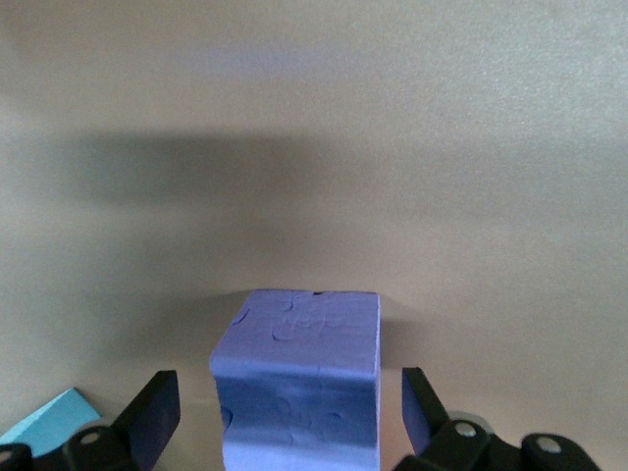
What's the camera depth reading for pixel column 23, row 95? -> around 17.3 centimeters
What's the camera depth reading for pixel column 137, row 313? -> around 20.1 centimeters
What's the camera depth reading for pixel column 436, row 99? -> around 14.9 centimeters
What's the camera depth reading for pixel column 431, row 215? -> around 16.4 centimeters
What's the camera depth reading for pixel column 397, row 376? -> around 19.1 centimeters
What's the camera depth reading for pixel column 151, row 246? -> around 18.8 centimeters
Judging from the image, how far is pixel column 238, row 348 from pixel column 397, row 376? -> around 9.4 centimeters
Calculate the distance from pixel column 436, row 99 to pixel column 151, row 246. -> around 14.7 centimeters
